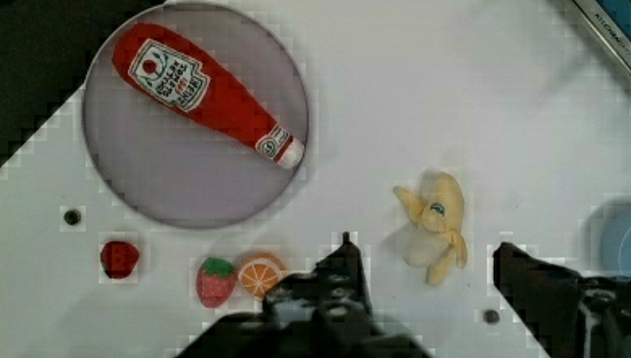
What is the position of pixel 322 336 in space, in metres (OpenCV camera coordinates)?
(0.001, 0.032, 0.102)

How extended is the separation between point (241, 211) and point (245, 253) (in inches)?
1.96

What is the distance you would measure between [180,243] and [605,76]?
0.541 meters

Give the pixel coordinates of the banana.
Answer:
(432, 227)

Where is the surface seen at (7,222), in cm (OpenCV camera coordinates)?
(-35.5, 5.0, 59.0)

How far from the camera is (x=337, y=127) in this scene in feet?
1.928

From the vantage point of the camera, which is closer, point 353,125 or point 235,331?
point 235,331

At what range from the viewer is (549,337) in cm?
14.3

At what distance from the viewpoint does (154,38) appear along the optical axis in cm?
50.8

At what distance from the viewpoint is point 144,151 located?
0.587 metres

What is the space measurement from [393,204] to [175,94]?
0.892 ft

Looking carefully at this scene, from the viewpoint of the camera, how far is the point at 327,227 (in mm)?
588

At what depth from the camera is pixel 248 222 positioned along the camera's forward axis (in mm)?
587

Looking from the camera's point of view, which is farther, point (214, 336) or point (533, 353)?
point (533, 353)

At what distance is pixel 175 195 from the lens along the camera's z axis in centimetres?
58.4

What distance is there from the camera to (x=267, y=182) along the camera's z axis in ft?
1.911

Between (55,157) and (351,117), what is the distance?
1.135 ft
